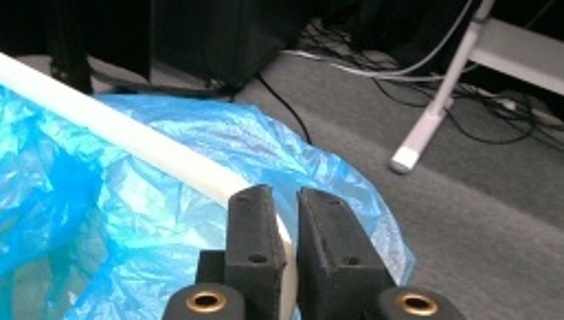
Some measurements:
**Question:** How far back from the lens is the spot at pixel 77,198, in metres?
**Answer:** 0.152 m.

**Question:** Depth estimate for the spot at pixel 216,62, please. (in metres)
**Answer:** 1.631 m.

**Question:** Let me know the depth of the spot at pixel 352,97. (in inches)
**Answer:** 72.1 in.

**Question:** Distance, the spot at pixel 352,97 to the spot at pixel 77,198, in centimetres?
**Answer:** 172.7 cm.

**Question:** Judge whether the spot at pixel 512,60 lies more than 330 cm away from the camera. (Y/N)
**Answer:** N.

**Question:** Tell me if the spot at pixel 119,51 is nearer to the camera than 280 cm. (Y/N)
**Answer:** Y.

